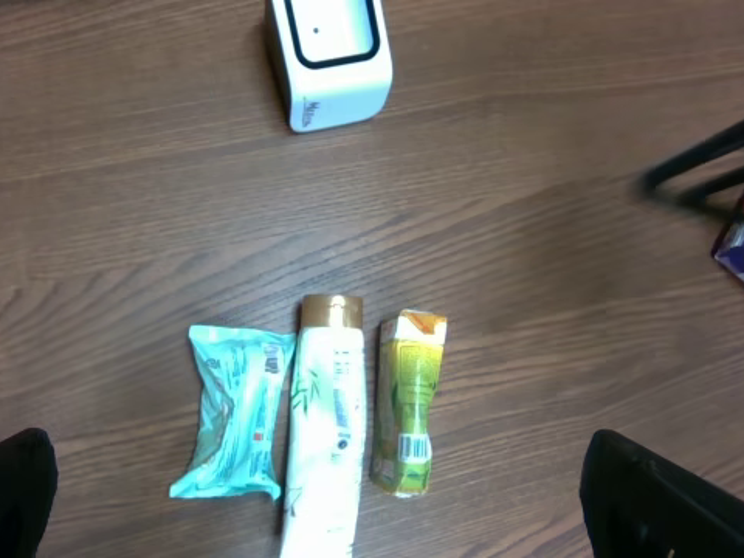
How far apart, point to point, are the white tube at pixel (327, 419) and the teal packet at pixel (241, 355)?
3.2 inches
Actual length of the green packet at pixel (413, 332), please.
5.2 inches
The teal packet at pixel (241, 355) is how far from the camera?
15.1 inches
